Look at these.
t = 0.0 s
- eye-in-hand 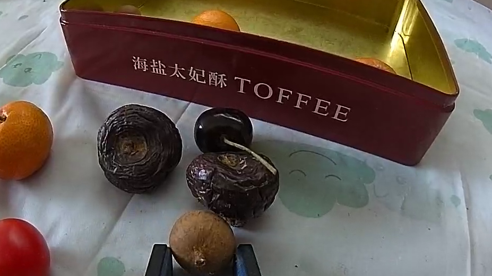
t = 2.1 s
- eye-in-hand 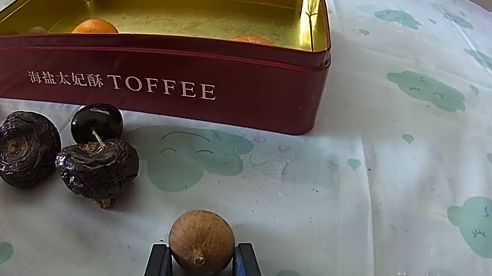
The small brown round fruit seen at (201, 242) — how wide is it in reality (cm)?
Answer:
2.5
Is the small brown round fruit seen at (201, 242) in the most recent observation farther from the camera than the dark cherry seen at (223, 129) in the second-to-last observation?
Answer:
Nope.
